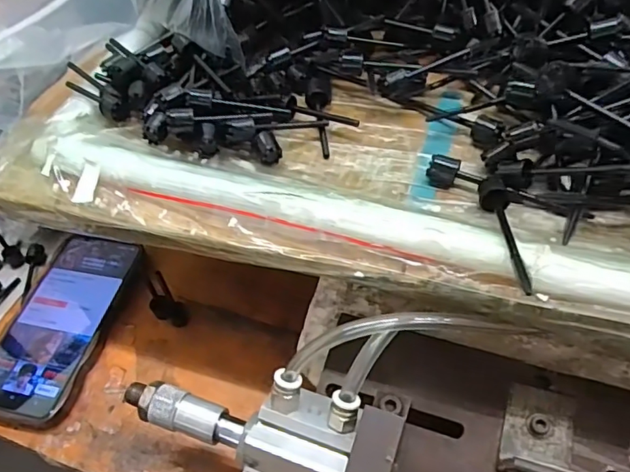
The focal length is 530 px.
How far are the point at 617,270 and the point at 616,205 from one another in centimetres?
6.8

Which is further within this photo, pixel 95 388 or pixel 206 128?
pixel 95 388

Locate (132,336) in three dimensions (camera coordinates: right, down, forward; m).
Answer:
(-0.143, 0.078, 0.399)

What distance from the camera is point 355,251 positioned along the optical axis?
26.9 cm

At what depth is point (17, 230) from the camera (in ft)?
1.513

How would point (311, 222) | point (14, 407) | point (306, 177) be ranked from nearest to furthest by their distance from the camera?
point (311, 222) → point (306, 177) → point (14, 407)

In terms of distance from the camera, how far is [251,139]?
316mm

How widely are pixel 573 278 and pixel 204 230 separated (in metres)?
0.185

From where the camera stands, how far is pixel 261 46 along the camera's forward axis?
38.1 cm

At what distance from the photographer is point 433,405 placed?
311mm

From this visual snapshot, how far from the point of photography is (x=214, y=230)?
0.290m

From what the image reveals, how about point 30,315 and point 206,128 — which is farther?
point 30,315

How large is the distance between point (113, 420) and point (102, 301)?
98 millimetres

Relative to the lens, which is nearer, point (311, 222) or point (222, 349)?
point (311, 222)

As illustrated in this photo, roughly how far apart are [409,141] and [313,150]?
59mm

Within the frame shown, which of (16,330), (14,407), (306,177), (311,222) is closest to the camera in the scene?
(311,222)

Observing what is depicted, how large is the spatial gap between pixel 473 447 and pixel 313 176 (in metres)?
0.180

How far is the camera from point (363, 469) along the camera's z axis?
0.235 m

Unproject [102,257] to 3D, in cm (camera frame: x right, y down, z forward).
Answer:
(-18.2, 1.8, 44.0)

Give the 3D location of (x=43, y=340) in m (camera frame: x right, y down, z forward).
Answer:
(-0.207, 0.080, 0.388)

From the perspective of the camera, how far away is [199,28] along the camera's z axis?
1.105ft

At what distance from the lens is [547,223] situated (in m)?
0.279

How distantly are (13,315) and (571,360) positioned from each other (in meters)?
0.410
